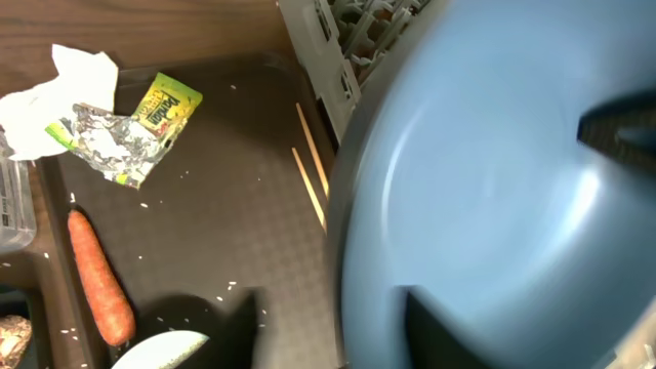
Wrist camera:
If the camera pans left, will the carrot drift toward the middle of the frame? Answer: Yes.
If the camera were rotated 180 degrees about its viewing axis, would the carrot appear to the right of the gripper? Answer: Yes.
